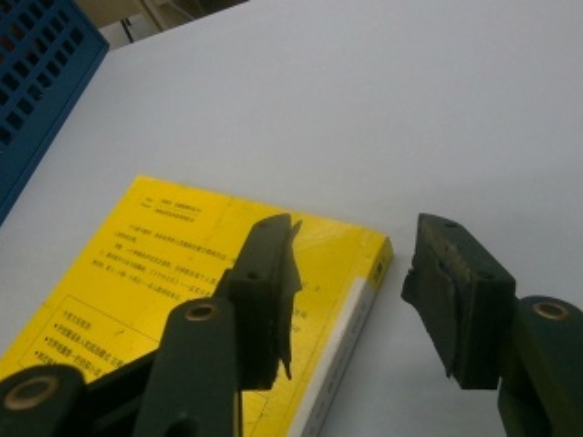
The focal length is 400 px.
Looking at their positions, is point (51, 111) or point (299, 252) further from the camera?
point (51, 111)

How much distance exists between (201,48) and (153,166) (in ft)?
0.46

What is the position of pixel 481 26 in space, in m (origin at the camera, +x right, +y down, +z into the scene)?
(0.111, -0.112, 0.223)

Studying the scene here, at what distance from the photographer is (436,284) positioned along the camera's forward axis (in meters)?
0.08

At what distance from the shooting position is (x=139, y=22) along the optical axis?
6.405 feet

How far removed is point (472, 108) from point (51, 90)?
35.0 centimetres

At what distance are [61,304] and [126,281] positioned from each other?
1.40 inches

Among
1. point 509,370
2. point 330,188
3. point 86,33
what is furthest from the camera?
point 86,33

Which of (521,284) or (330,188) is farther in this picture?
(330,188)

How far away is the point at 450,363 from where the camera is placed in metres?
0.08

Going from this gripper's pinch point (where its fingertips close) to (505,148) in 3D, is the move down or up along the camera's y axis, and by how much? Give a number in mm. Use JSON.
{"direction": "up", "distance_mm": 38}

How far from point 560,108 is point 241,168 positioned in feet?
0.53

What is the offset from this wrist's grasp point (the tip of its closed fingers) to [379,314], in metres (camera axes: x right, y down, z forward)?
(0.017, 0.030, 0.036)

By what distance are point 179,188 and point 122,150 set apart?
11.5 centimetres

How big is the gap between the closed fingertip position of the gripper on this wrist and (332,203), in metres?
0.08

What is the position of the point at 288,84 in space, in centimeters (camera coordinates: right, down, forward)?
(-0.1, -8.8, 26.2)

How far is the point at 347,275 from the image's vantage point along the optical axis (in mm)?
145

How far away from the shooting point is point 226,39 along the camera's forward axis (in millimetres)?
341

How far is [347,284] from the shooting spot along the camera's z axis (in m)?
0.14

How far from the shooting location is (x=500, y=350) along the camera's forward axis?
0.07 metres

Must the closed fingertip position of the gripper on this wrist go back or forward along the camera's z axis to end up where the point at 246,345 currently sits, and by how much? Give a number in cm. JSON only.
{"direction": "back", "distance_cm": 3.4}

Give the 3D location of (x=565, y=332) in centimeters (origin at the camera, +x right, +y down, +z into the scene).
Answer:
(4.4, 1.8, 6.0)

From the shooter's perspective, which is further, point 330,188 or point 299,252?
point 330,188

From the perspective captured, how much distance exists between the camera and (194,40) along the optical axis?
0.36 metres

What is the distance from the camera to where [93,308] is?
0.18 m

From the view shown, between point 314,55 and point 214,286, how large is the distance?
184 mm

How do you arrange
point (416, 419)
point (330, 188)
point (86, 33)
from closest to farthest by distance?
point (416, 419)
point (330, 188)
point (86, 33)
